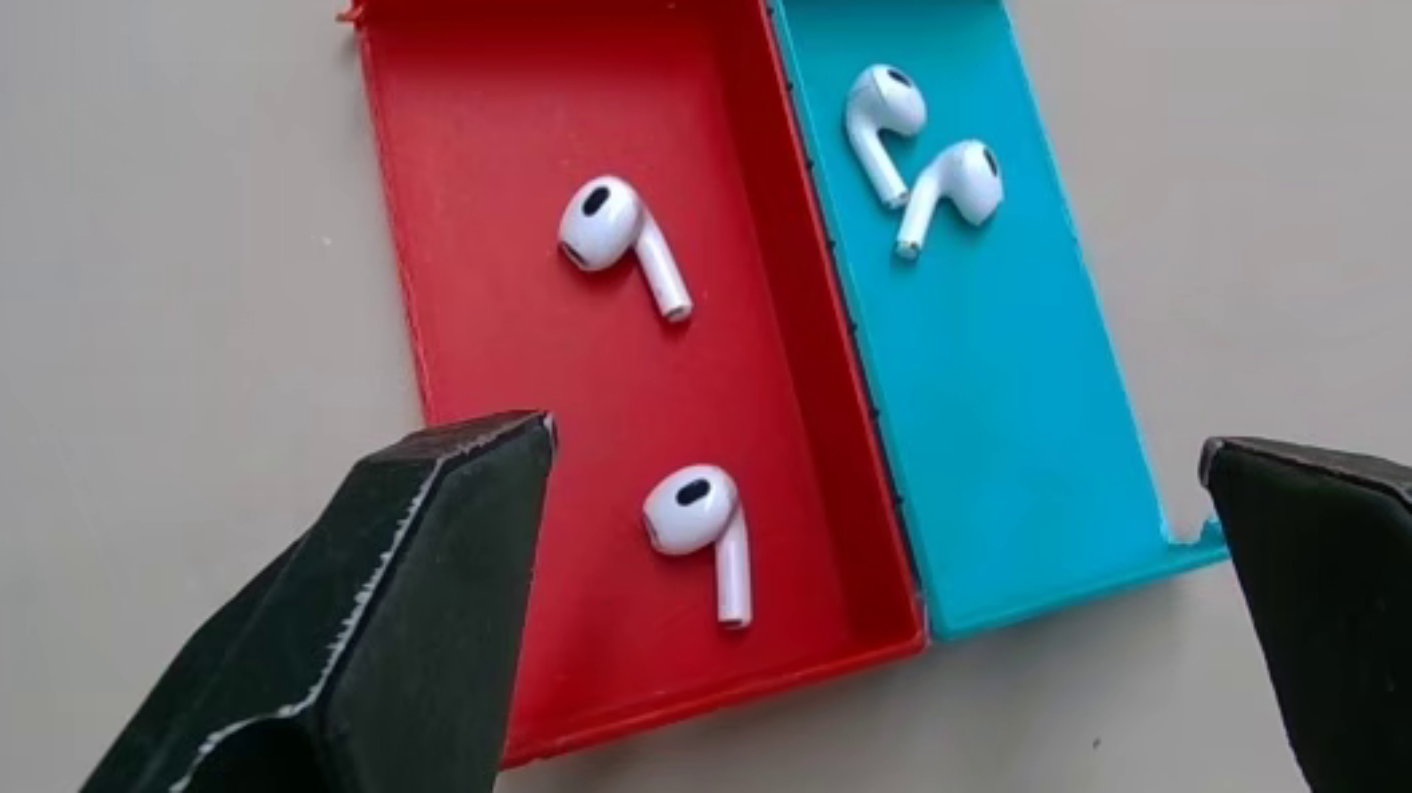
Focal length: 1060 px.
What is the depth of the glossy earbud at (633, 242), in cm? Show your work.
True size ~ 2.4 cm
Opposite edges: (569, 204), (677, 268)
Apparent size = sqrt((677 - 569)**2 + (268 - 204)**2) = 126 px
Depth = focal length * true size / apparent size = 1060 * 2.4 / 126 = 20.2 cm
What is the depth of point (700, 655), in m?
0.192
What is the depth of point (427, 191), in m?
0.202
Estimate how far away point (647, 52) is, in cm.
22.2
